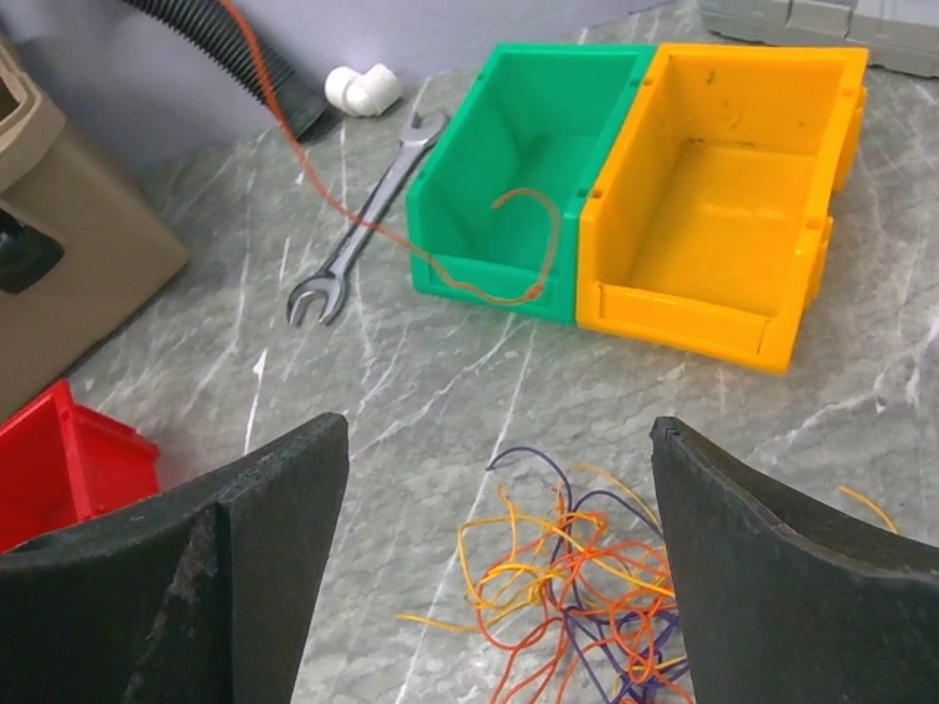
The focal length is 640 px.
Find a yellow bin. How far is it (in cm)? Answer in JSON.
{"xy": [704, 226], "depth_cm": 41.4}
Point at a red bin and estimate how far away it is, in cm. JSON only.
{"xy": [79, 484], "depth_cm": 37.2}
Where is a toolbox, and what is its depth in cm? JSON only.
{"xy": [35, 250], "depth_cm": 41.7}
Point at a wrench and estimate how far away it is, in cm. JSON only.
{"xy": [324, 285], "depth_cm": 49.5}
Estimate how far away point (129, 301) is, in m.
0.542
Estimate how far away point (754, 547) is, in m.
0.083
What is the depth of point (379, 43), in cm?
57.7
